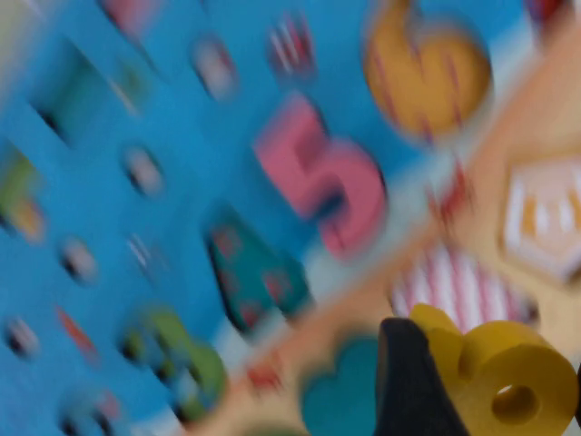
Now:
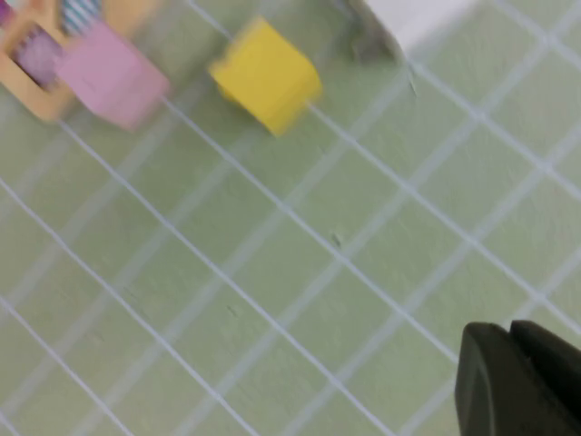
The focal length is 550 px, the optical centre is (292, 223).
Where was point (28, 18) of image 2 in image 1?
out of view
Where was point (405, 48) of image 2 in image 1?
out of view
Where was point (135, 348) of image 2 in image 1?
out of view
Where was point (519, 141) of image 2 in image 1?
out of view
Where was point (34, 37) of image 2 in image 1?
out of view
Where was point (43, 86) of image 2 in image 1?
out of view
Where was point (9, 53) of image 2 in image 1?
out of view
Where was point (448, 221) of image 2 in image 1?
out of view
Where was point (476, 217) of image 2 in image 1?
out of view
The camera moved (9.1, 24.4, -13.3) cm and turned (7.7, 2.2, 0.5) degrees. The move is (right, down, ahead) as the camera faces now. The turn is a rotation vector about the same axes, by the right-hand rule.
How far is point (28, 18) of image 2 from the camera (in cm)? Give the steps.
Same point in image 1: out of view, so can't triangulate
Depth by eye ≈ 33.3 cm
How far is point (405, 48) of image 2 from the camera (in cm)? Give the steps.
Same point in image 1: out of view, so can't triangulate
Depth by eye ≈ 28.0 cm
